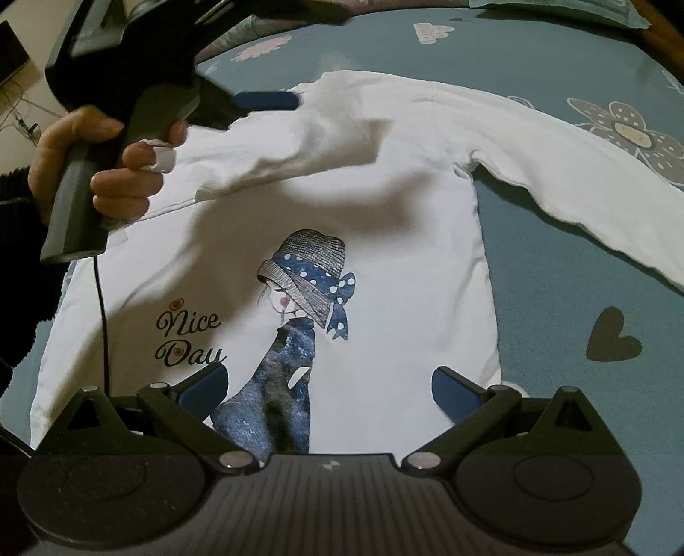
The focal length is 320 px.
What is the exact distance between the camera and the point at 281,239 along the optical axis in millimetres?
231

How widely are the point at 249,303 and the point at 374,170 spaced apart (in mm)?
138

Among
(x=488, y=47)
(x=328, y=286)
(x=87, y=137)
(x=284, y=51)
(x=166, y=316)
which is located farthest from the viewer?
(x=284, y=51)

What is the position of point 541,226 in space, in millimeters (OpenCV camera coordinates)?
(139, -44, 172)

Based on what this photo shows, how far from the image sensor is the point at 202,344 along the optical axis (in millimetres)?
210

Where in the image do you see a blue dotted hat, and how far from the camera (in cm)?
(308, 274), 20.9 cm

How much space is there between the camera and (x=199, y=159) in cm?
33.8

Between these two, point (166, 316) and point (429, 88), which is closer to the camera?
point (166, 316)

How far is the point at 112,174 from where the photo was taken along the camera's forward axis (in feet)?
0.428

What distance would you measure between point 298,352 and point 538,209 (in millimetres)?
186

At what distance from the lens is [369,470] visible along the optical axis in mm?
55

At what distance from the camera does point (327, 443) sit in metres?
0.156

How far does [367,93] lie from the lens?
301 millimetres

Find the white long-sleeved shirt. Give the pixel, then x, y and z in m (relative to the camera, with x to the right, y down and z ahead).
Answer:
(410, 205), at (0.055, -0.061, 0.208)

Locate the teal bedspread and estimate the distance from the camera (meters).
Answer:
[555,274], 0.156 meters

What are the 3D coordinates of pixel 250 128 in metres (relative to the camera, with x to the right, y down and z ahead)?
(-0.096, -0.197, 0.336)

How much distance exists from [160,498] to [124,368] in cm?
23.1

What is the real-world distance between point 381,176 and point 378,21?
1.738 feet

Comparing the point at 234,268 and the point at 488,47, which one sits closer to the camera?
the point at 234,268

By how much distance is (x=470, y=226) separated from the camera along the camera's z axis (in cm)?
18.4
